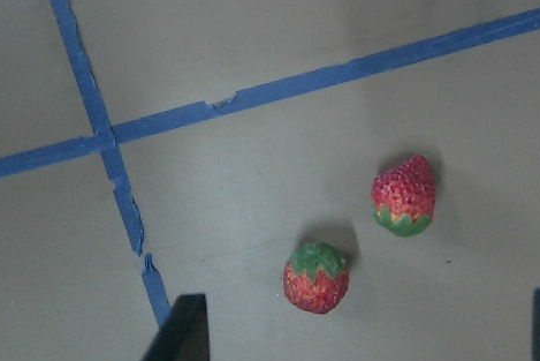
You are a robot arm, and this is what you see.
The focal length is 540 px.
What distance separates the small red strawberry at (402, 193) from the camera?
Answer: I'd say 24.2 cm.
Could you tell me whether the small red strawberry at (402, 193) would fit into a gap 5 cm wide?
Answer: yes
